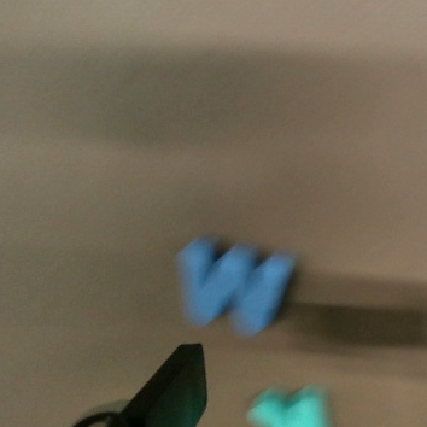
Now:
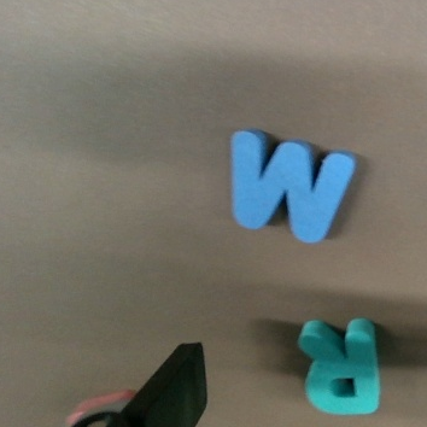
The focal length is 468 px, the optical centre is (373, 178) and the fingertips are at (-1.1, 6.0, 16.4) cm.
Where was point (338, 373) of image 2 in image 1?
out of view
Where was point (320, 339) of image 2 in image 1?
[271, 410]
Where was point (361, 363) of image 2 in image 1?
[310, 426]
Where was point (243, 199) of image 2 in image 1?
[190, 302]
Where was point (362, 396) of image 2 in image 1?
out of view
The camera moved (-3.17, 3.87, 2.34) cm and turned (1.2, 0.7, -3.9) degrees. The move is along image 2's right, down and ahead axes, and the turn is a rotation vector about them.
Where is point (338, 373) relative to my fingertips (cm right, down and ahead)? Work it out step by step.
Match in image 1: out of view, so can't triangulate
Depth by eye: about 16.3 cm
Right of the camera = (x - centre x) * depth / focal length = (338 - 373) * 16.3 / 468 = -1.2 cm
Down from the camera = (y - centre y) * depth / focal length = (373 - 178) * 16.3 / 468 = 6.8 cm
From the fingertips = (right, down, depth) - fingertips = (-1.2, 6.8, 16.3) - (-1.1, 6.0, 16.4) = (-0.1, 0.8, -0.1) cm
Between the fingers? yes
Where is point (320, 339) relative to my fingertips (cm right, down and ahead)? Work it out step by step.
Match in image 1: (271, 410)
Lens distortion: small
Corrected for the turn = (271, 410) rotated by (-1.2, -0.7, 3.9) degrees = (248, 415)
Parallax in y = 415 - 339 = 76 px
Pixels from centre = 415 - 178 = 237 px
Depth = (focal length * move down - pixels from centre * move ahead) / parallax = (468 * 3.87 - 237 * 2.34) / 76 = (1811.16 - 554.58) / 76 = 1256.58 / 76 = 16.5 cm
Right of the camera = (x - centre x) * depth / focal length = (320 - 373) * 16.5 / 468 = -1.9 cm
Down from the camera = (y - centre y) * depth / focal length = (339 - 178) * 16.5 / 468 = 5.7 cm
From the fingertips = (right, down, depth) - fingertips = (-1.9, 5.7, 16.5) - (-1.1, 6.0, 16.4) = (-0.8, -0.3, 0.1) cm
Between the fingers? yes
